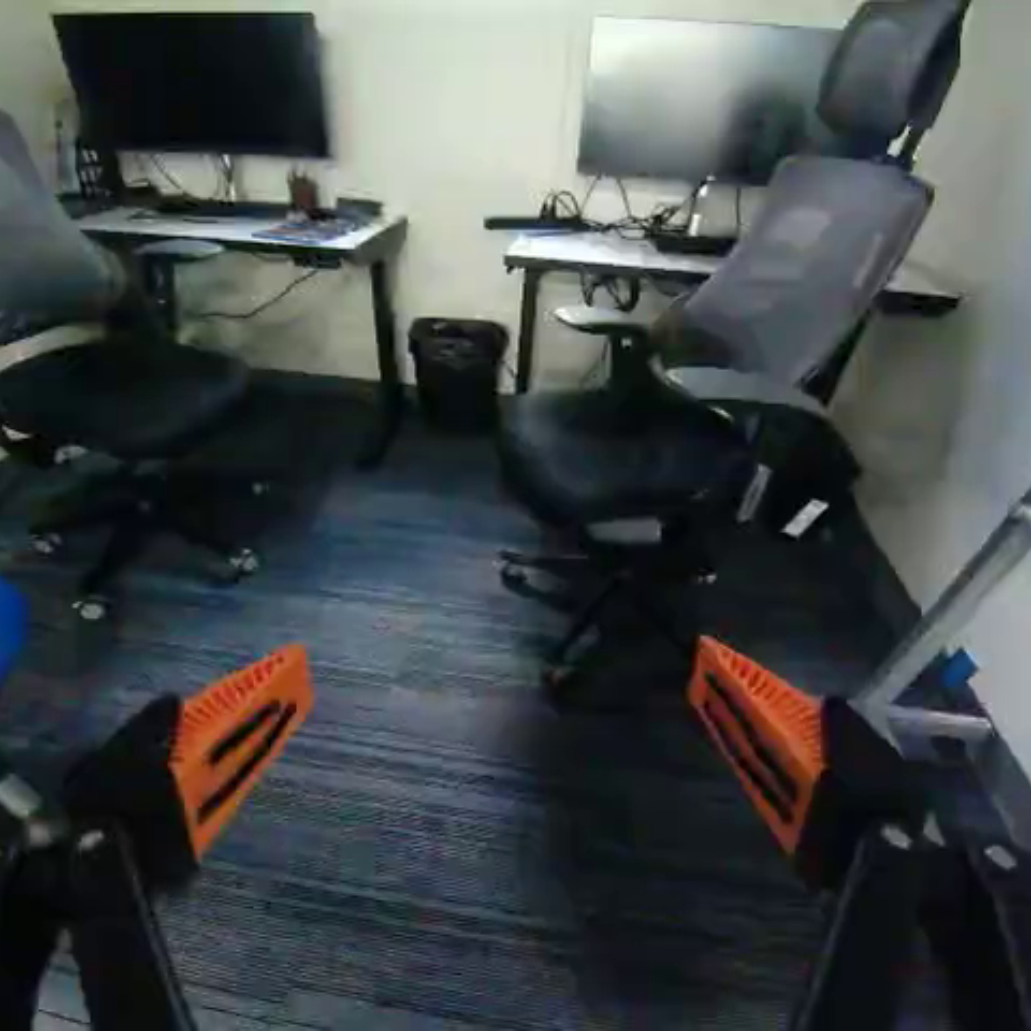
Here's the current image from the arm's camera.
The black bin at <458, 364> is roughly 1.1 ft across.
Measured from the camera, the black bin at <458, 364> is 6.3 ft away.
